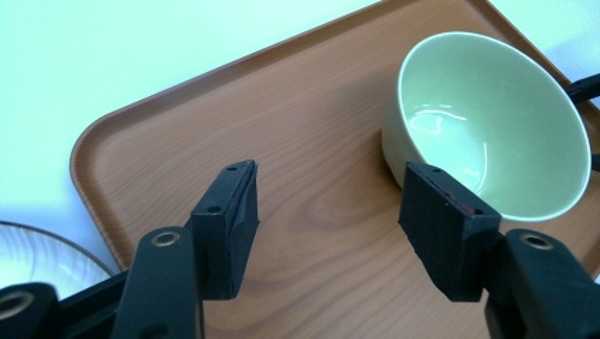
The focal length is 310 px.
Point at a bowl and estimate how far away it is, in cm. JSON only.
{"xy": [481, 119], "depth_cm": 22.5}
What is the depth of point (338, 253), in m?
0.192
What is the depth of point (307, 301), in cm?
17.8
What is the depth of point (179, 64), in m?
0.218
